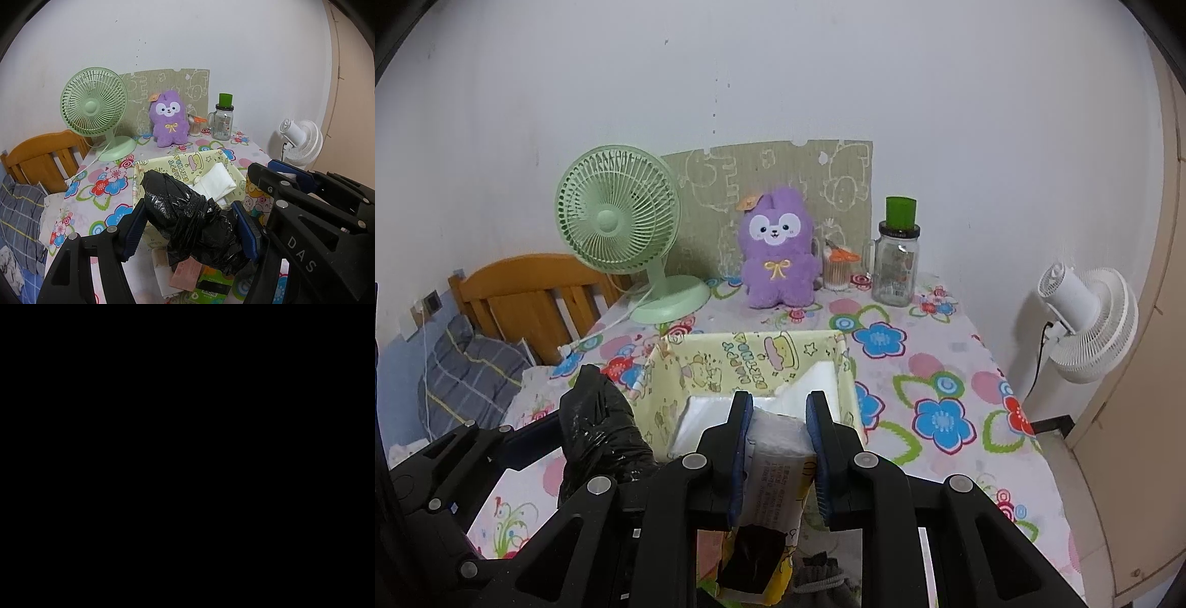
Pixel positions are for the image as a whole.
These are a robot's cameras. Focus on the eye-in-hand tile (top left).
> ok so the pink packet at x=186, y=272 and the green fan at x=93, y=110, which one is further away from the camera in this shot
the green fan
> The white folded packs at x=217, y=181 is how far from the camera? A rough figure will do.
28 cm
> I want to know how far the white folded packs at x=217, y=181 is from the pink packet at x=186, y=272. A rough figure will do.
18 cm
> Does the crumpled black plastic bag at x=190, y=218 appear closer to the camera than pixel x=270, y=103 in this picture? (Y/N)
Y
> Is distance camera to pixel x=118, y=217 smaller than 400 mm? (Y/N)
Y
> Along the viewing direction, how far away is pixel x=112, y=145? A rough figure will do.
49 cm
